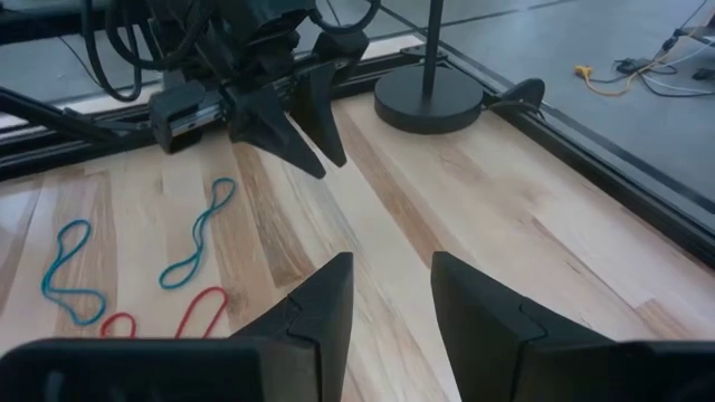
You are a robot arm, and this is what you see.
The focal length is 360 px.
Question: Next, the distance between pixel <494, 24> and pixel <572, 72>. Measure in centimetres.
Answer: About 97.7 centimeters, straight-line.

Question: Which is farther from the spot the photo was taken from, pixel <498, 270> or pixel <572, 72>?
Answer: My answer is pixel <572, 72>.

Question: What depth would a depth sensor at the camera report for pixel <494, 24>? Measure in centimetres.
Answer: It's about 315.9 centimeters away.

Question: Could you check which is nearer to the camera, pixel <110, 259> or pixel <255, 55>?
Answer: Pixel <255, 55>, I think.

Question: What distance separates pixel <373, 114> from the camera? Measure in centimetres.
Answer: The camera is 52.1 centimeters from pixel <373, 114>.

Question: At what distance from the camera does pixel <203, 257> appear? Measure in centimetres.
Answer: I'd estimate 34.5 centimeters.

